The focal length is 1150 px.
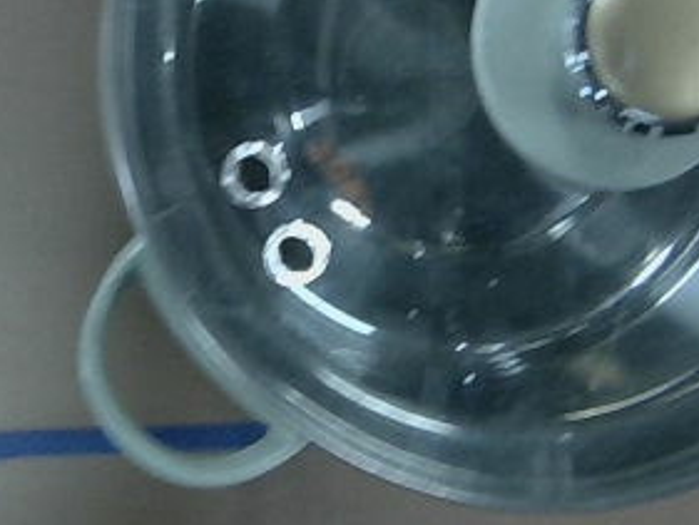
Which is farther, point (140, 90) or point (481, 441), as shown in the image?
point (481, 441)

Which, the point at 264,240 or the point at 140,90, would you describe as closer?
the point at 140,90

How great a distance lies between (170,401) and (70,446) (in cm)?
4.0

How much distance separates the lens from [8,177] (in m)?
0.411

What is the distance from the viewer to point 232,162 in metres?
0.315

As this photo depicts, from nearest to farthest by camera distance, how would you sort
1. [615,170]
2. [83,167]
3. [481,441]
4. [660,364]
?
[615,170], [481,441], [660,364], [83,167]

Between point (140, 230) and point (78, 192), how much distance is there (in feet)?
0.425

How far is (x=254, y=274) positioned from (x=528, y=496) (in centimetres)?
9.3

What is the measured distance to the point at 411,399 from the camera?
31.9 cm

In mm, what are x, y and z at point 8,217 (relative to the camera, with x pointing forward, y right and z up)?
(413, -125, 16)

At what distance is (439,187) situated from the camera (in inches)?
14.43

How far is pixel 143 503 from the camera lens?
0.437 meters

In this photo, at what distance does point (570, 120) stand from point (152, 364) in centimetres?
22.1

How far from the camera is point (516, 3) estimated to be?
0.859ft

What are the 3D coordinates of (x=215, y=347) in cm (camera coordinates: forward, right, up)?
(30.0, -3.5, -2.2)

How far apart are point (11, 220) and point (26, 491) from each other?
0.334 ft

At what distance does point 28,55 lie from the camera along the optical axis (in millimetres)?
406

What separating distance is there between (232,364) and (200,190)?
4.6 cm

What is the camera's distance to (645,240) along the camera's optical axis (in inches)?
14.65

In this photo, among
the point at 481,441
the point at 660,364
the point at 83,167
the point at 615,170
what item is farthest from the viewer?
the point at 83,167

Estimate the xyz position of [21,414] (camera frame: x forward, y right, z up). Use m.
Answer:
(0.424, -0.122, -0.057)

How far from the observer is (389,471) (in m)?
0.310

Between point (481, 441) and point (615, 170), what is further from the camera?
point (481, 441)
